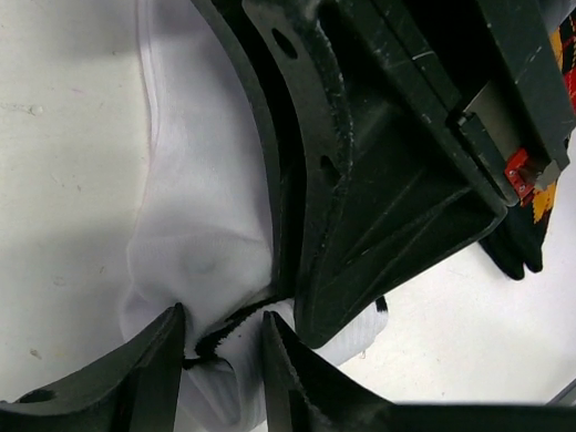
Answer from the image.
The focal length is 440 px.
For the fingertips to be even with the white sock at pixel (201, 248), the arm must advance 0.7in.
